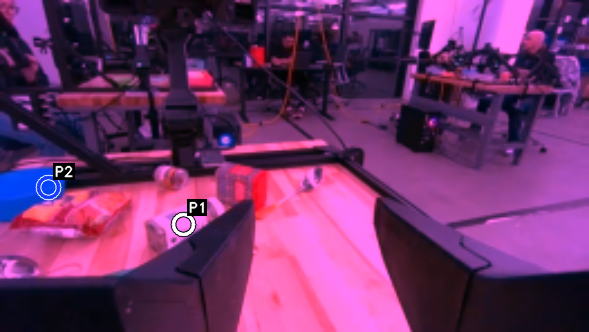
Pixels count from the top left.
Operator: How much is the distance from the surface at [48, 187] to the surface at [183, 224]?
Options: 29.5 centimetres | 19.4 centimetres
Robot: 29.5 centimetres
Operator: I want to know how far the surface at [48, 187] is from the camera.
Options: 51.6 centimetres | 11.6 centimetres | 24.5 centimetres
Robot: 51.6 centimetres
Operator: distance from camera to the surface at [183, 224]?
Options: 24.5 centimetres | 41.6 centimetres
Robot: 41.6 centimetres
